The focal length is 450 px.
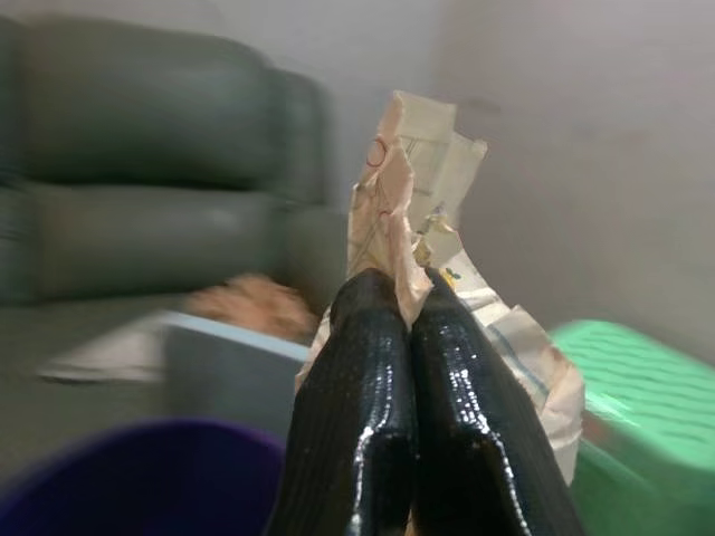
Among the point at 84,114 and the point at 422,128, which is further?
the point at 84,114

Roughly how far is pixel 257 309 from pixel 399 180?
861 millimetres

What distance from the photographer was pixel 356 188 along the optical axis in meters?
0.115

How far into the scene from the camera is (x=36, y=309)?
914 mm

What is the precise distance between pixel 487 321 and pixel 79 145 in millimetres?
1069

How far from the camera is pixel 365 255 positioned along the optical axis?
10.5cm

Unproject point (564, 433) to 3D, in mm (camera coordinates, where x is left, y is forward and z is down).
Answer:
(-46, 99, 38)

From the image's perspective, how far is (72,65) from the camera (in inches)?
36.65

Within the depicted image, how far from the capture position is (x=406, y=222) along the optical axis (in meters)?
0.088

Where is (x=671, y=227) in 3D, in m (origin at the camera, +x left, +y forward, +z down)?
(-0.562, 0.798, -0.060)

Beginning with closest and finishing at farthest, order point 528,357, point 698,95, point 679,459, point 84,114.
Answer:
point 528,357, point 679,459, point 698,95, point 84,114

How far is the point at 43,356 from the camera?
801 mm

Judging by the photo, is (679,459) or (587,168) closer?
(679,459)

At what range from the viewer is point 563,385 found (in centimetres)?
10.5

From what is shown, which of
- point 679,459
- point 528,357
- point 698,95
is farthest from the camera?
point 698,95

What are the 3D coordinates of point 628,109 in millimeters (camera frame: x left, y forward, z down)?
(-516, 850, -287)

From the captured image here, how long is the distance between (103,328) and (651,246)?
103.7cm

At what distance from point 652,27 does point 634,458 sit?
0.750 meters

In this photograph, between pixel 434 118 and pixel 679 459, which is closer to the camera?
pixel 434 118

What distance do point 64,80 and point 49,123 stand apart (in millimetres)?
92

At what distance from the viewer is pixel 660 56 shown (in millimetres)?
808

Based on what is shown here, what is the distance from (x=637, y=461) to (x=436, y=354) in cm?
58.9

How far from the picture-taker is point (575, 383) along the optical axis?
0.108 metres
